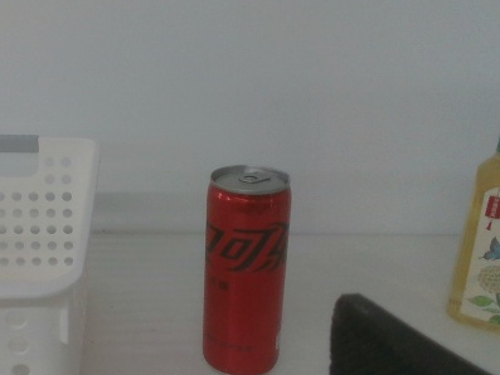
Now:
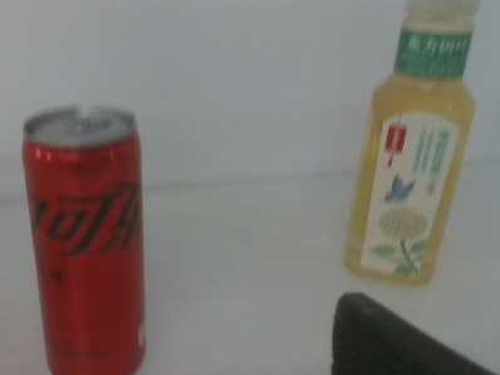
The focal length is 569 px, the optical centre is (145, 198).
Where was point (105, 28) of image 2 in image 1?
[251, 102]
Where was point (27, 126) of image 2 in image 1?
[212, 176]
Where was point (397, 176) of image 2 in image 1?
[494, 239]
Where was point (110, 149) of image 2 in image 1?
[270, 197]
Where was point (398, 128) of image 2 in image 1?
[497, 199]
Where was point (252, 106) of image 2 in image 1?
[370, 170]
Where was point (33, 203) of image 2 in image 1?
[213, 231]
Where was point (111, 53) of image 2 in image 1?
[254, 121]
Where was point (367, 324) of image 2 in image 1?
on the gripper
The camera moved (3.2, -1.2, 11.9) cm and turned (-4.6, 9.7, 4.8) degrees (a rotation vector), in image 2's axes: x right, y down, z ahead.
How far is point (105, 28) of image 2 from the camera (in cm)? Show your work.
Match in image 1: (251, 102)
Lens distortion: small
Without the rotation = (251, 102) rotated by (4.6, -9.7, -4.8) degrees = (144, 52)
Shift in x = 144 - 105 = 39 px
Pixels from centre = 144 - 145 = -1 px
Depth = (focal length * move right - pixels from centre * move ahead) / shift = (569 * 3.2 - (-1) * 11.9) / 39 = (1820.8 - (-11.9)) / 39 = 1832.7 / 39 = 47.0 cm
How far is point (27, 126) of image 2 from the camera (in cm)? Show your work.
Match in image 1: (212, 176)
Lens distortion: small
Without the rotation = (212, 176) rotated by (4.6, -9.7, -4.8) degrees = (112, 129)
Shift in x = 112 - 27 = 85 px
Pixels from centre = 112 - 145 = -33 px
Depth = (focal length * move right - pixels from centre * move ahead) / shift = (569 * 3.2 - (-33) * 11.9) / 85 = (1820.8 - (-392.7)) / 85 = 2213.5 / 85 = 26.0 cm
